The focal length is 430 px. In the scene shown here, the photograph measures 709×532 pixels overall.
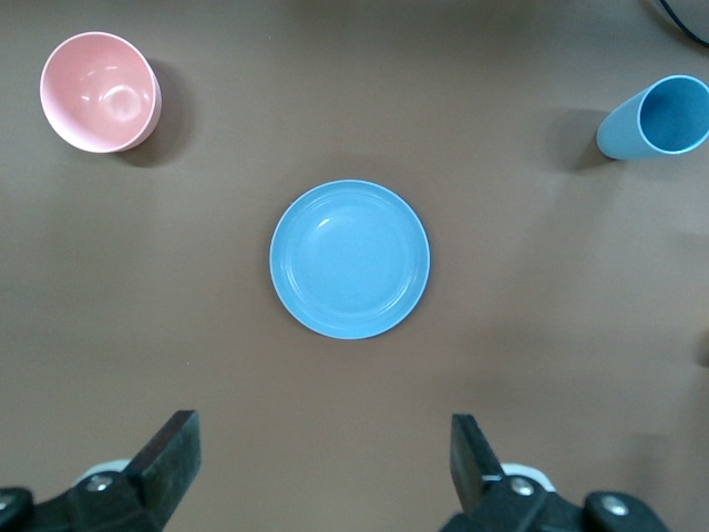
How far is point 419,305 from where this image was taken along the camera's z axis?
1.846ft

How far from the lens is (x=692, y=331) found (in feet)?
1.83

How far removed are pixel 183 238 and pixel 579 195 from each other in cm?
51.7

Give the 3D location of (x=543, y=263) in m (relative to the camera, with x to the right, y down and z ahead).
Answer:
(0.241, -0.006, 0.554)

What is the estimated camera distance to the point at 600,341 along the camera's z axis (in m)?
0.56

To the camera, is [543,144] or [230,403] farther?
[230,403]

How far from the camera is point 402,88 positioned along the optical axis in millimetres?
539

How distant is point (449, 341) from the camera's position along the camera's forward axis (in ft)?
1.86

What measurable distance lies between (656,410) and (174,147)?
72.5 centimetres

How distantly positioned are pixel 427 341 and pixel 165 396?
1.189 feet

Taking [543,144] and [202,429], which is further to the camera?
[202,429]

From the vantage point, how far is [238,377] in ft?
1.89

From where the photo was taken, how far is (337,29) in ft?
1.76

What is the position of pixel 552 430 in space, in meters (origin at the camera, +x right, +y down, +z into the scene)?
(0.262, 0.219, 0.573)

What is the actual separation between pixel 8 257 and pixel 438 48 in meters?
0.63

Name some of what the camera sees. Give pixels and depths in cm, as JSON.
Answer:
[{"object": "blue plate", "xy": [349, 258], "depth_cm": 55.5}]

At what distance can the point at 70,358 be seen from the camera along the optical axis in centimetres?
58.0
